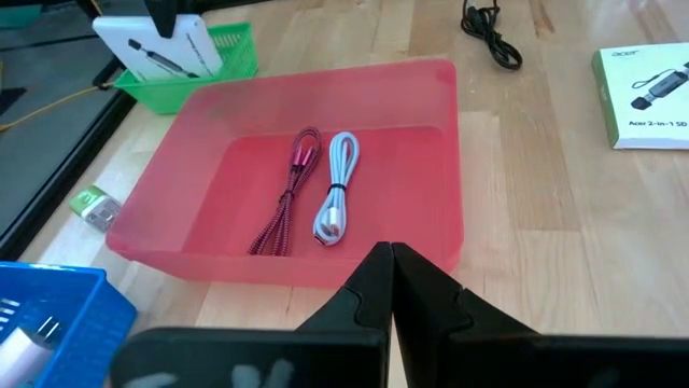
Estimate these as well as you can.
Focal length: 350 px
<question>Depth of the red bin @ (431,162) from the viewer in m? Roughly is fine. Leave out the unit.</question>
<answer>0.31</answer>
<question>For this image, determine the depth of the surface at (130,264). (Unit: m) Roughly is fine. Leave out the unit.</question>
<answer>0.32</answer>
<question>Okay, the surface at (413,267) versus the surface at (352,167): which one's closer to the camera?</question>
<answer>surface at (413,267)</answer>
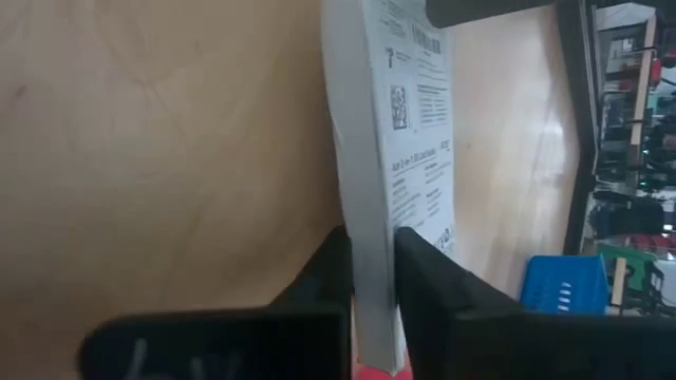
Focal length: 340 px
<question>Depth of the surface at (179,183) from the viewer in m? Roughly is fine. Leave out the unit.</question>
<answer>0.07</answer>
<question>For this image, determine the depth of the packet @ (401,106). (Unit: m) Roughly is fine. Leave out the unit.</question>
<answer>0.10</answer>
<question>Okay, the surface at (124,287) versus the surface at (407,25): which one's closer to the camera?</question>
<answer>surface at (124,287)</answer>
